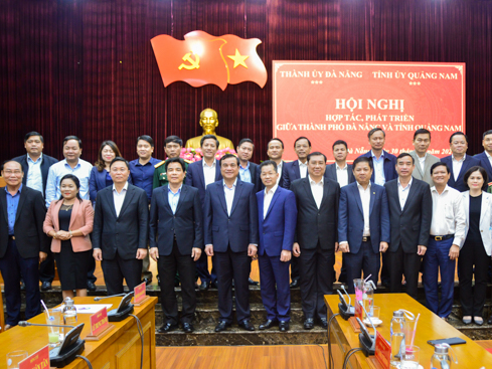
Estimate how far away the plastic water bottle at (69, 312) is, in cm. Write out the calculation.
Edges: (69, 297), (70, 325)
True span ≈ 12.5 cm
Span in the image = √((70 - 69)² + (325 - 297)²) = 28 px
Focal length ≈ 390 px
Depth = focal length × true span / span in the image = 390 × 12.5 / 28 = 174.1 cm
